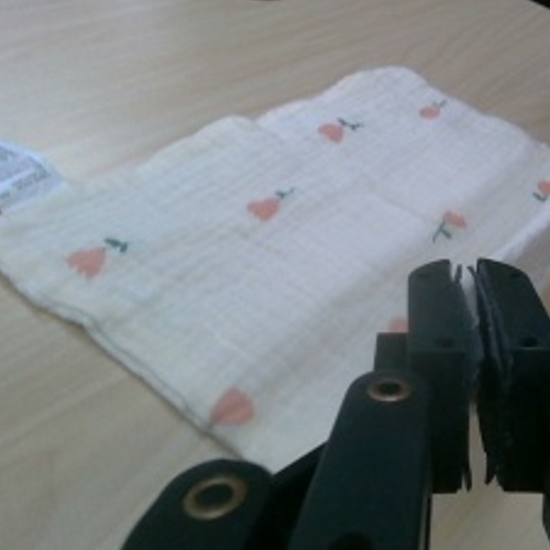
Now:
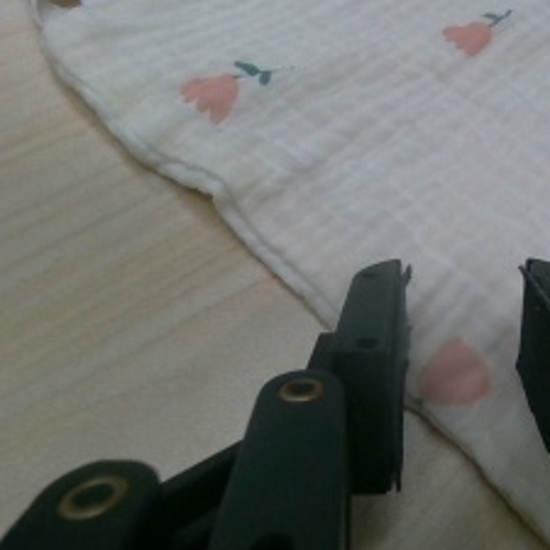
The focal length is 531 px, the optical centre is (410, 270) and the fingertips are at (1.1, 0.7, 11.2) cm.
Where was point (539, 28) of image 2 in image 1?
[312, 198]
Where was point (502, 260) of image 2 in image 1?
[268, 343]
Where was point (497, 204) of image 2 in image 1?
[270, 311]
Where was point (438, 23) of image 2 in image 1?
[244, 201]
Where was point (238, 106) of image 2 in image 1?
[105, 267]
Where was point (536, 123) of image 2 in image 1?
[304, 258]
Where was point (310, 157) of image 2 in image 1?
[151, 294]
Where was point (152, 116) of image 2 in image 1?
[47, 278]
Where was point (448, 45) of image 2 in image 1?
[249, 215]
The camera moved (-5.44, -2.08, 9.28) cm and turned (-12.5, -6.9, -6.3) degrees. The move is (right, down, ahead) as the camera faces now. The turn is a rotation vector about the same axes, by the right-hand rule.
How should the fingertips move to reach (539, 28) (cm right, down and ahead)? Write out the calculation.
Match in image 1: (312, 198)
Lens distortion: small
With the camera's turn undone = (312, 198) rotated by (12.5, 6.9, 6.3) degrees = (389, 69)
Parallax in x = 389 - 539 = -150 px
Pixels from centre = 389 - 410 = -21 px
Depth = (focal length × move right - pixels from centre × move ahead) / parallax = (531 × (-5.44) - (-21) × 9.28) / (-150) = (-2888.64 - (-194.88)) / (-150) = -2693.76 / (-150) = 18.0 cm
Right of the camera = (x - centre x) × depth / focal length = (539 - 410) × 18.0 / 531 = 4.4 cm
Down from the camera = (y - centre y) × depth / focal length = (28 - 270) × 18.0 / 531 = -8.2 cm
Offset = (right, down, depth) - fingertips = (4.4, -8.2, 18.0) - (1.1, 0.7, 11.2) = (3.3, -8.9, 6.8) cm
Between the fingers? no
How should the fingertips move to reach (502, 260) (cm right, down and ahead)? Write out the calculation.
Match in image 1: (268, 343)
Lens distortion: small
With the camera's turn undone = (268, 343) rotated by (12.5, 6.9, 6.3) degrees = (335, 214)
Parallax in x = 335 - 502 = -167 px
Pixels from centre = 335 - 410 = -75 px
Depth = (focal length × move right - pixels from centre × move ahead) / parallax = (531 × (-5.44) - (-75) × 9.28) / (-167) = (-2888.64 - (-696)) / (-167) = -2192.64 / (-167) = 13.1 cm
Right of the camera = (x - centre x) × depth / focal length = (502 - 410) × 13.1 / 531 = 2.3 cm
Down from the camera = (y - centre y) × depth / focal length = (260 - 270) × 13.1 / 531 = -0.2 cm
Offset = (right, down, depth) - fingertips = (2.3, -0.2, 13.1) - (1.1, 0.7, 11.2) = (1.2, -0.9, 1.9) cm
Between the fingers? no
